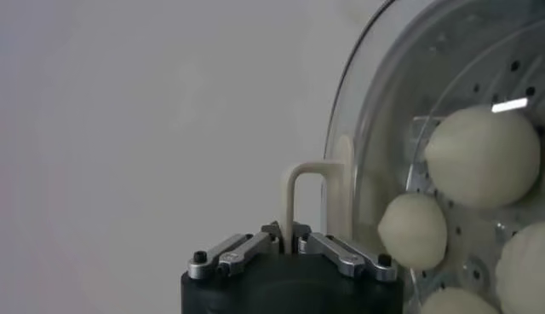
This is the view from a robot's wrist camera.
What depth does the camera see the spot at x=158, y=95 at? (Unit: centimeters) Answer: 51.4 centimeters
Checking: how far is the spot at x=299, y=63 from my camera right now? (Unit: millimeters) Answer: 537 millimeters
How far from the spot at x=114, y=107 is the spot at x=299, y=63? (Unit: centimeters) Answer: 35.1 centimeters
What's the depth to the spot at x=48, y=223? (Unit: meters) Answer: 0.487 meters
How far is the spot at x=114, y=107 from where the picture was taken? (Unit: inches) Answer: 19.9 inches
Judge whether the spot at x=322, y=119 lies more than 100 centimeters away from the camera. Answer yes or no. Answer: no
